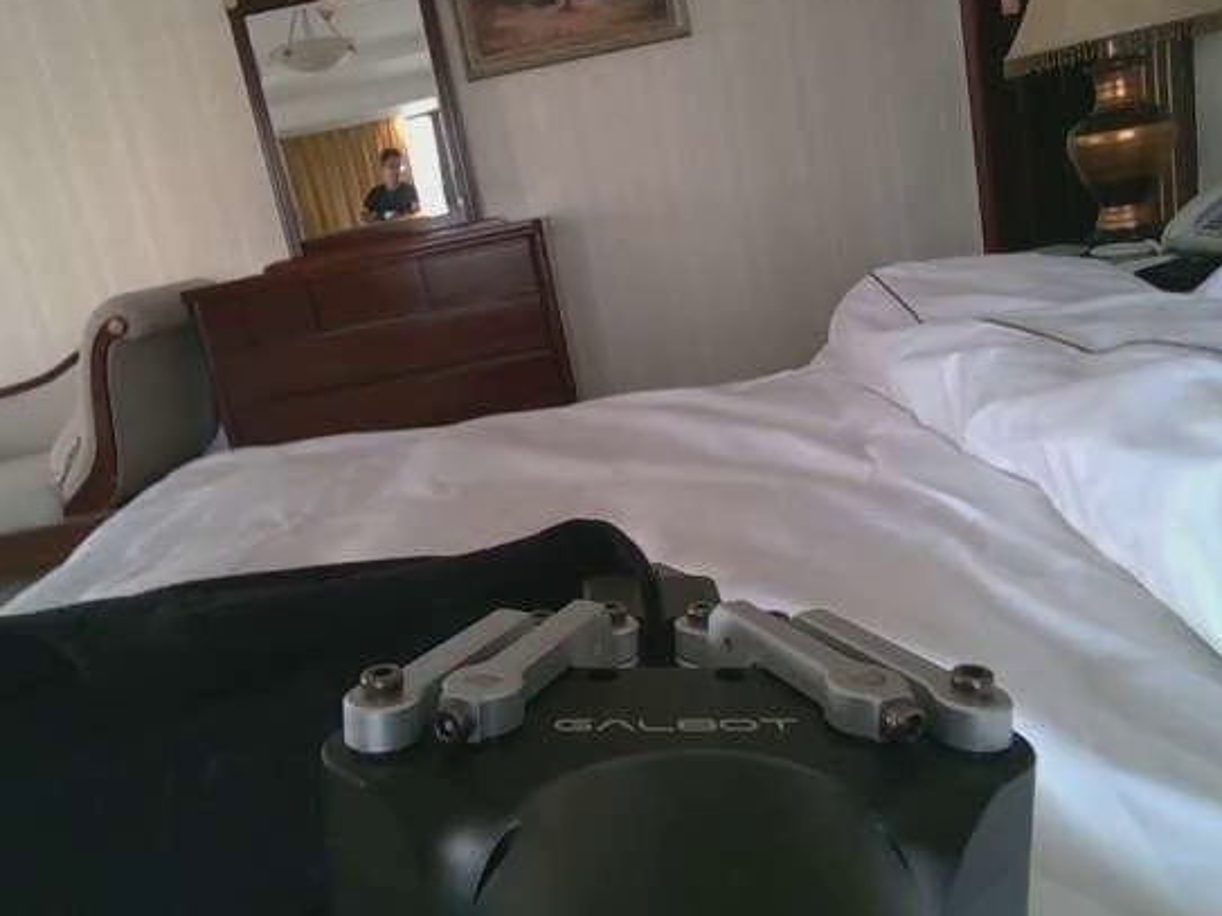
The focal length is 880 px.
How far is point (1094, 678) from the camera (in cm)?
47.6
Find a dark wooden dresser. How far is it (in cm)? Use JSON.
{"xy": [379, 331], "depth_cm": 281.3}
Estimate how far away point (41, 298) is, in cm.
322.8
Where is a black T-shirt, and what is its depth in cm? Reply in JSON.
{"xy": [383, 203], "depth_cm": 315.1}
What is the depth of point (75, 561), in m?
1.06
